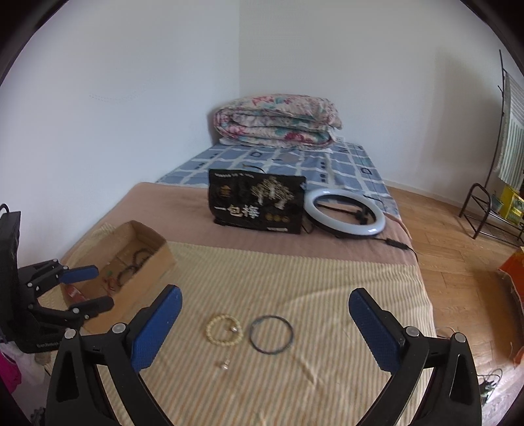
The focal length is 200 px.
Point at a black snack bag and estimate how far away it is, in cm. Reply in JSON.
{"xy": [257, 205], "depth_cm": 47.8}
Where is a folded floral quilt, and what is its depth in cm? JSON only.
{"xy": [277, 120], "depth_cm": 103.8}
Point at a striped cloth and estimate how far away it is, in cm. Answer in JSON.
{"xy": [295, 282], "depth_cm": 37.8}
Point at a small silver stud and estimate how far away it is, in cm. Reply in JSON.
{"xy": [223, 363], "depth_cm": 25.4}
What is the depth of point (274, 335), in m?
0.293
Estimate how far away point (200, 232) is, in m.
0.502
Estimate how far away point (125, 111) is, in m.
0.532
